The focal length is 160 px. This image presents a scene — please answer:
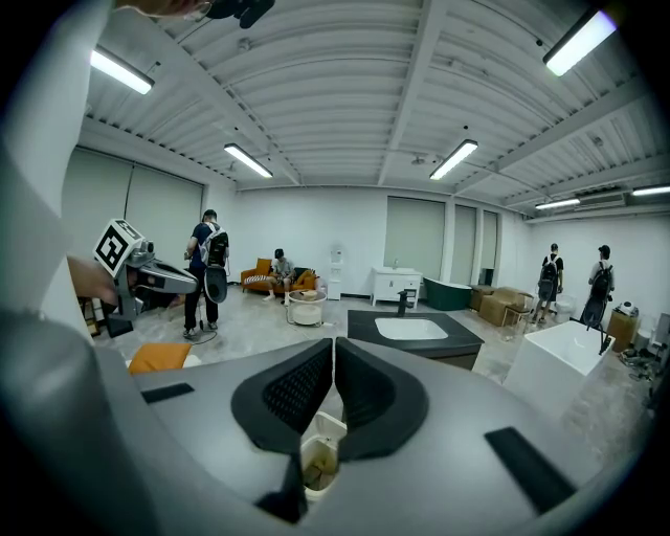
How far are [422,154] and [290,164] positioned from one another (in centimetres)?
253.0

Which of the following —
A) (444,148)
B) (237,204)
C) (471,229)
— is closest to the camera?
(444,148)

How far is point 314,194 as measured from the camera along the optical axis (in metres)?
3.720

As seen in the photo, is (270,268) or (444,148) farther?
(270,268)

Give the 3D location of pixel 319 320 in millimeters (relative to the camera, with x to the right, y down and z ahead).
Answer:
(-225, 882, 2416)

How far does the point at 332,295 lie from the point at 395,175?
3.092 m

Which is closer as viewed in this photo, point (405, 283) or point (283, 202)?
point (405, 283)

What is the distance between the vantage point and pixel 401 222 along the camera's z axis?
11.899 ft

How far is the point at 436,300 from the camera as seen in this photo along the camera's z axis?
3083 millimetres

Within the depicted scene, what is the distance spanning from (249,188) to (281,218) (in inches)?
50.49

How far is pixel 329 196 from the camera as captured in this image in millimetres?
3682

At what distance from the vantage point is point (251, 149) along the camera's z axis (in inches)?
89.51

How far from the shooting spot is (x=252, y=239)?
4.026 m

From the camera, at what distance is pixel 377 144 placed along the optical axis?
84.93 inches

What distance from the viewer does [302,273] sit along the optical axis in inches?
147.57

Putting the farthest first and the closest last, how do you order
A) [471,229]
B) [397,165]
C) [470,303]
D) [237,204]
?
[237,204]
[471,229]
[470,303]
[397,165]

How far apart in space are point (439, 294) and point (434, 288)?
0.532 feet

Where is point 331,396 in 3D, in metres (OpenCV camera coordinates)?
(-0.023, 1.111, 1.118)

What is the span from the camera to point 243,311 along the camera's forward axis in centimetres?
259.2

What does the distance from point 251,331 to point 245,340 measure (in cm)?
24.2

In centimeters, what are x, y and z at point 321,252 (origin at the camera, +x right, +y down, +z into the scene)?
(-29.5, -29.5, 381.7)

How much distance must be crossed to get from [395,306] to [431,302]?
862 mm

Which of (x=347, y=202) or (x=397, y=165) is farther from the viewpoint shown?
(x=347, y=202)
